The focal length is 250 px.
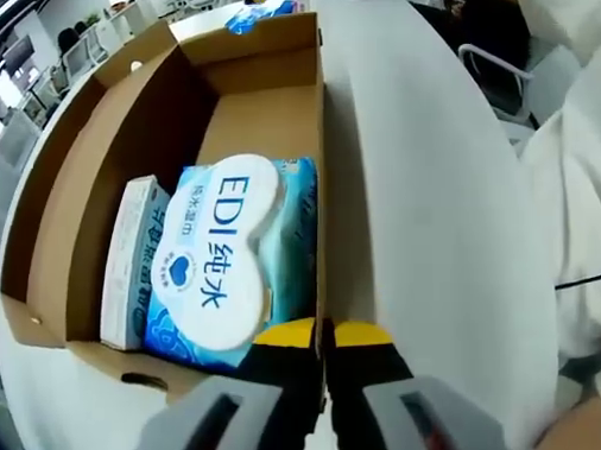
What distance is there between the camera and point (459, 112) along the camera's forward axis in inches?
8.49

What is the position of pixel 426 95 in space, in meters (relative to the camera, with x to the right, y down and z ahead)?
(0.142, -0.146, 0.230)

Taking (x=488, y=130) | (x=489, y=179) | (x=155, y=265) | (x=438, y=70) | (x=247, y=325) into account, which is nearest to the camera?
(x=247, y=325)

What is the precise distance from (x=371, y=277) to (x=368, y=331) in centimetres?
8.4

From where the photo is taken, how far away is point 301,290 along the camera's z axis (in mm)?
134

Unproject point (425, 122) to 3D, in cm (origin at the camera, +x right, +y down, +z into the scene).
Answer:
(12.6, -10.2, 21.5)

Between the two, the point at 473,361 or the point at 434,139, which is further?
the point at 434,139

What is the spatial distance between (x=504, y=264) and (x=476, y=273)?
0.099 ft

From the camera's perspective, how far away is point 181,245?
0.420ft

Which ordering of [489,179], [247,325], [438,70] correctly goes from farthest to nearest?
[438,70], [489,179], [247,325]

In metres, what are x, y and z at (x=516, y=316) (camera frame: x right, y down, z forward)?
(0.169, 0.078, 0.134)

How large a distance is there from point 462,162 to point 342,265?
0.487ft

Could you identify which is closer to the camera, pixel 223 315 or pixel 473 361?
pixel 223 315

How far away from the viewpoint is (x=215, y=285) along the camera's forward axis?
11.6 centimetres

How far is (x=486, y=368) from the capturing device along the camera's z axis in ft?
0.413

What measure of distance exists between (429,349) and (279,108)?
0.260m

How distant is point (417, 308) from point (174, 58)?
316 mm

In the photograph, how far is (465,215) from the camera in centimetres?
17.4

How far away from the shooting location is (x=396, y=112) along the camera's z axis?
0.738 ft

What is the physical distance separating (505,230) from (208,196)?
9.07 inches

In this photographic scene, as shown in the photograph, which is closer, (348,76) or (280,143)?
(280,143)

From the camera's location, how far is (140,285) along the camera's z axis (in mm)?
134

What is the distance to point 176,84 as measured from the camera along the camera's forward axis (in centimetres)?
20.5
